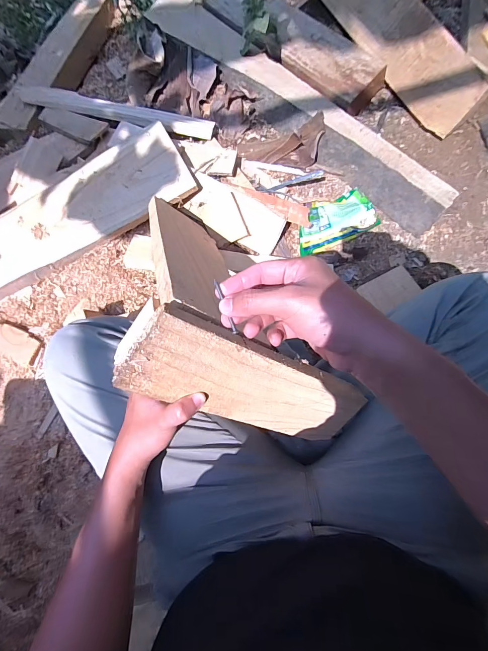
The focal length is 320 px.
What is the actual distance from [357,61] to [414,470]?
31.72 inches

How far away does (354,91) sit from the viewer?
68.1 cm

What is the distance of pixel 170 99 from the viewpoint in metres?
0.81

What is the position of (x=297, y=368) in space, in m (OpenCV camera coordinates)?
(0.061, 0.049, 0.366)

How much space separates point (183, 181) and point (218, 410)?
1.606 feet

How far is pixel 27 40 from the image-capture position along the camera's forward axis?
95.0 centimetres

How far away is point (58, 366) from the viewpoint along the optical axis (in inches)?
15.76

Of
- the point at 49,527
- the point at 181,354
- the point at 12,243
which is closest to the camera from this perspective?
the point at 181,354

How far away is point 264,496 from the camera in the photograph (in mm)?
410

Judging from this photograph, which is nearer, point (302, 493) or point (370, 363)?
point (370, 363)

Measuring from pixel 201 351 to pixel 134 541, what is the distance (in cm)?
22.6

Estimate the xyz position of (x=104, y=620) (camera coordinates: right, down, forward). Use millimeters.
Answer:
(-135, 286, 310)

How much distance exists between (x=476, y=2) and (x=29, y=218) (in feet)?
3.40

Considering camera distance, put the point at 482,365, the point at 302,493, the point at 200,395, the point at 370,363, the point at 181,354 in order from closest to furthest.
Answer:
the point at 370,363
the point at 181,354
the point at 200,395
the point at 482,365
the point at 302,493

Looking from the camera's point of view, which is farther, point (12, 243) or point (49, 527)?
point (12, 243)

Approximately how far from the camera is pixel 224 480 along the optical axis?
410mm

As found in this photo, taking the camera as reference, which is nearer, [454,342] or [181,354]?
[181,354]

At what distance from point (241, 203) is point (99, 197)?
0.29 m

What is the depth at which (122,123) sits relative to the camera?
705 mm

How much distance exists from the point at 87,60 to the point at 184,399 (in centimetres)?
102.2

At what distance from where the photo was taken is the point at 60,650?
0.28 metres

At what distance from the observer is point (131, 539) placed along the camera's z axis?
0.34m

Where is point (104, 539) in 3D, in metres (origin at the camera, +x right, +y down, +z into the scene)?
(-0.139, 0.213, 0.318)
